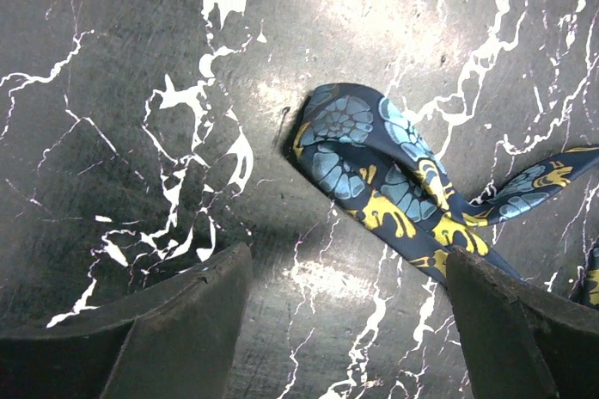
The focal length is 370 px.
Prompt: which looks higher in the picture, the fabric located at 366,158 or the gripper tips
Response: the fabric located at 366,158

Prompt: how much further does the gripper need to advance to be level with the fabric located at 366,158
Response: about 61 mm

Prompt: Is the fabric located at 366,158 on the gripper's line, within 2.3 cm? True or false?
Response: true

